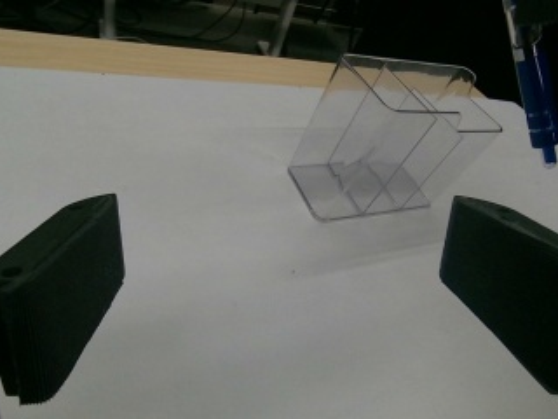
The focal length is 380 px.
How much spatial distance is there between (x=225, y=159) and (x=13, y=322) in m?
0.24

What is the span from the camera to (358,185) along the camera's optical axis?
265 millimetres

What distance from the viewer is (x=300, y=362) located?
0.21 metres

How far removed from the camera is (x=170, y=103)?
1.049 feet

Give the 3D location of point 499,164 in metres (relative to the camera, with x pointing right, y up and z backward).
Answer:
(0.250, 0.051, -0.443)

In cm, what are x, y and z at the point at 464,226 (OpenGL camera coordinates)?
(4.6, -0.4, -9.6)

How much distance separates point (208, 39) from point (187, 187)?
5.678 ft

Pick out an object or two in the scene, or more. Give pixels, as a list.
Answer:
- clear plastic compartment holder (389, 142)

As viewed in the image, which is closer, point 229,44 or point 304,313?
point 304,313

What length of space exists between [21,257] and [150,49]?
1.298 ft

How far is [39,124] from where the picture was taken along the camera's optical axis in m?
0.26

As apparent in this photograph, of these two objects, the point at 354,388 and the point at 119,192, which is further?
the point at 119,192

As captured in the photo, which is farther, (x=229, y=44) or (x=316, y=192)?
(x=229, y=44)

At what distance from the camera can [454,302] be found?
275 mm

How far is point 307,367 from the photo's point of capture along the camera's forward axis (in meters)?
0.21

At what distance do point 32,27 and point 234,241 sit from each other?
5.413 ft

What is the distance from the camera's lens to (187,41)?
1.71 meters

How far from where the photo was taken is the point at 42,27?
56.21 inches
